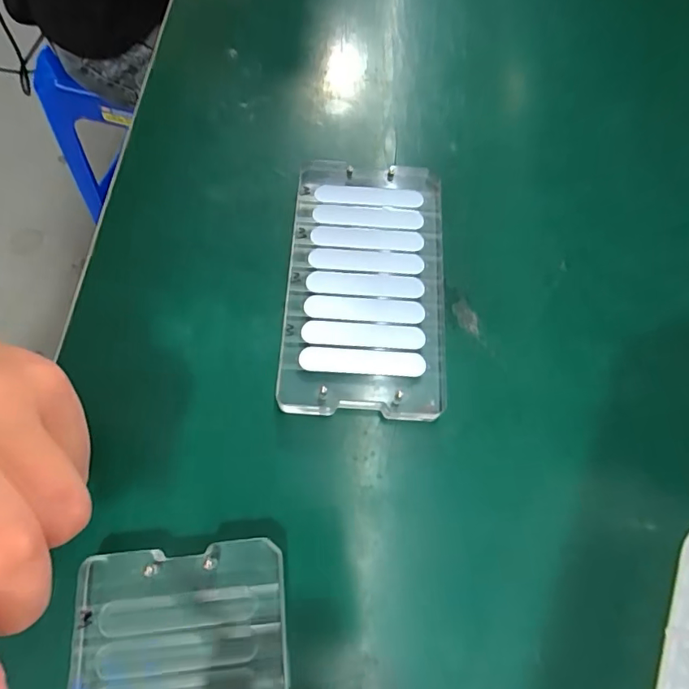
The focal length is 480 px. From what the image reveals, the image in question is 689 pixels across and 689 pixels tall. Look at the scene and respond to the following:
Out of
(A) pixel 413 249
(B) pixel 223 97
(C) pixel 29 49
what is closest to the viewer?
(A) pixel 413 249

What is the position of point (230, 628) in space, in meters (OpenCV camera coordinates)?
(-0.038, 0.094, 0.159)

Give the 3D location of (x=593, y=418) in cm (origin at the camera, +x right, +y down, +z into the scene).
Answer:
(10.6, 3.1, 20.5)

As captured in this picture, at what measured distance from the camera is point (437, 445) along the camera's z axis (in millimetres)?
195

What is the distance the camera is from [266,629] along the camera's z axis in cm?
16.0

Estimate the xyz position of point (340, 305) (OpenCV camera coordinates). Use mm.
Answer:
(-2, -17, 205)

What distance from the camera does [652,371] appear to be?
0.21 metres

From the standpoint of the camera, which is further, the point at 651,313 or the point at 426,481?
the point at 651,313

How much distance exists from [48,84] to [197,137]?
0.62 m

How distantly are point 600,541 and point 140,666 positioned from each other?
0.561ft

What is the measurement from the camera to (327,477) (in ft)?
0.62

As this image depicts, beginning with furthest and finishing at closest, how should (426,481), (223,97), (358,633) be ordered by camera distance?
(223,97)
(426,481)
(358,633)

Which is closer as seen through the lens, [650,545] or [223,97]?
[650,545]

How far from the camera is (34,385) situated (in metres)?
0.14

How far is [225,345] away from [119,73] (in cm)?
56.7

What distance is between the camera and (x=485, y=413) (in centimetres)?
20.3

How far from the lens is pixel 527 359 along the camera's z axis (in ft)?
0.70

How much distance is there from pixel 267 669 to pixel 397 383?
108 millimetres

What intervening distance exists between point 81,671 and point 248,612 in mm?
54

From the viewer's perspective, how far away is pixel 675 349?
0.22 m

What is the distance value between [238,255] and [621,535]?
0.20 meters

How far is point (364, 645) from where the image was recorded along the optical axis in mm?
169

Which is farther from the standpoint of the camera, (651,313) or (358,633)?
(651,313)
